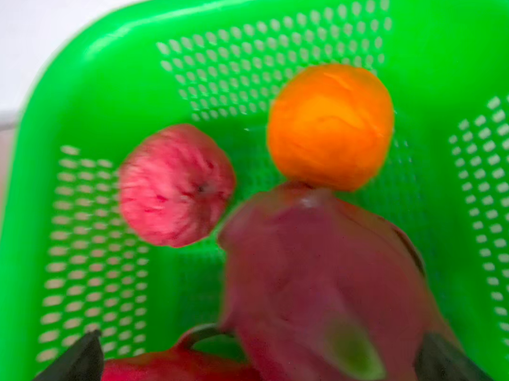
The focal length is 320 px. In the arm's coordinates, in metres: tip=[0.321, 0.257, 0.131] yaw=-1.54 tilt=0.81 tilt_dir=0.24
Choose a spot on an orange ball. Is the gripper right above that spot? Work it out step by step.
Orange ball: at (331, 113)
Spot straight below the gripper: (278, 334)
Error right in the picture ≈ 0.025 m
Error up in the picture ≈ 0.095 m
Picture right, in the arm's axes = (cos(yaw), sin(yaw)) = (cos(-1.54), sin(-1.54)) = (0.031, -1.000)
Picture up, in the arm's axes = (-sin(yaw), cos(yaw)) = (1.000, 0.031)
Move = error right · picture right + error up · picture up = 0.025 · (0.031, -1.000) + 0.095 · (1.000, 0.031) = (0.096, -0.022) m
Target = tip + move = (0.321, 0.257) + (0.096, -0.022) = (0.417, 0.235) m
Length of the move = √(0.096² + (-0.022)²) = 0.098 m
Lined up (within 0.02 m)? 0.098 ≥ 0.02, so no
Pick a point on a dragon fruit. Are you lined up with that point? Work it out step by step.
Dragon fruit: at (331, 311)
Spot straight below the gripper: (278, 334)
Error right in the picture ≈ 0.020 m
Error up in the picture ≈ 0.008 m
Picture right, in the arm's axes = (cos(yaw), sin(yaw)) = (cos(-1.54), sin(-1.54)) = (0.031, -1.000)
Picture up, in the arm's axes = (-sin(yaw), cos(yaw)) = (1.000, 0.031)
Move = error right · picture right + error up · picture up = 0.020 · (0.031, -1.000) + 0.008 · (1.000, 0.031) = (0.009, -0.020) m
Target = tip + move = (0.321, 0.257) + (0.009, -0.020) = (0.330, 0.237) m
Length of the move = √(0.009² + (-0.020)²) = 0.022 m
Lined up (within 0.02 m)? 0.022 ≥ 0.02, so no
